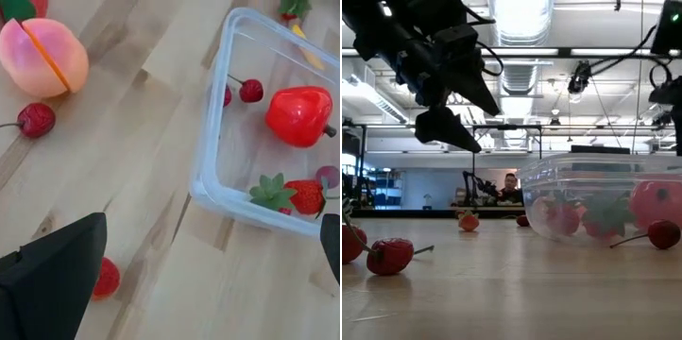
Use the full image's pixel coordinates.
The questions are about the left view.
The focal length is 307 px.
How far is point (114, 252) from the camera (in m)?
0.212
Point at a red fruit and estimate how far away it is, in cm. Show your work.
Location: (299, 116)
Edge pixels: (288, 143), (308, 85)
Size in pixels = √((308 - 288)² + (143 - 85)²) = 61 px
Actual size ≈ 5.5 cm
Distance from the camera = focal length · actual size / size in pixels = 307 · 5.5 / 61 = 27.7 cm
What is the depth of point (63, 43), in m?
0.198
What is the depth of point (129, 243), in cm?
21.8
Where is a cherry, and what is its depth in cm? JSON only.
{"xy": [250, 90], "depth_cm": 28.7}
